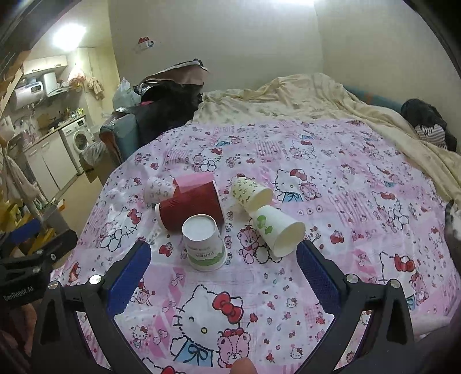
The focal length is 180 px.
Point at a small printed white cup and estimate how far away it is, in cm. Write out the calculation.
Position in the image: (207, 252)
Endpoints: (186, 249), (220, 236)
Size in the image = sqrt((220 - 186)**2 + (249 - 236)**2) = 36 px
Physical size ~ 5.5 cm
Depth = focal length * physical size / size in the image = 180 * 5.5 / 36 = 27.5 cm
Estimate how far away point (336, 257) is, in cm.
24.7
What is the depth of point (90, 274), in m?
0.254
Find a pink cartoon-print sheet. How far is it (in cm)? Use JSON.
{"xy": [370, 211], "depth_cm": 28.9}
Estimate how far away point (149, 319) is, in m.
0.195
